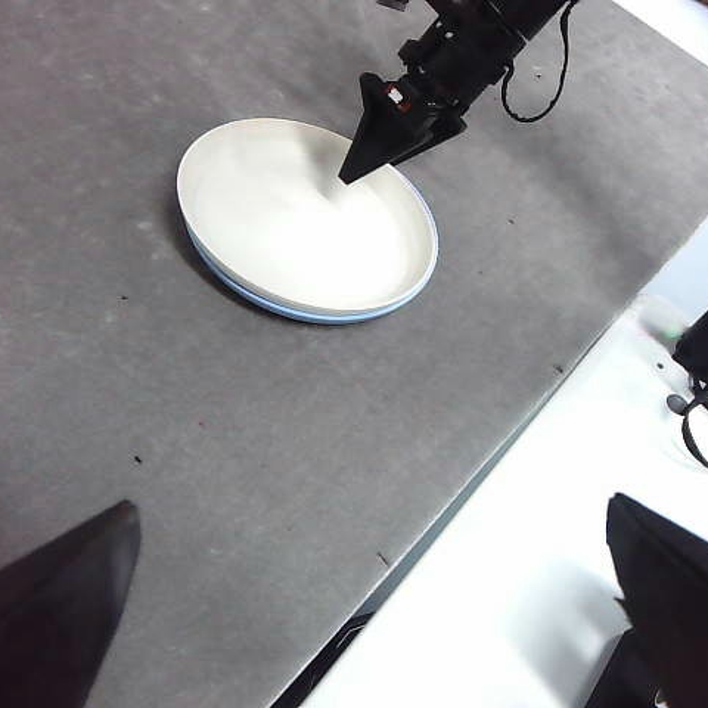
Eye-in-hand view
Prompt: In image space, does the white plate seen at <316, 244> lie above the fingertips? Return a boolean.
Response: True.

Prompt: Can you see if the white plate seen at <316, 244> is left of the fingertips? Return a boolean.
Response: true

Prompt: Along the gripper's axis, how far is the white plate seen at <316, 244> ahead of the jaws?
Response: 418 millimeters ahead.

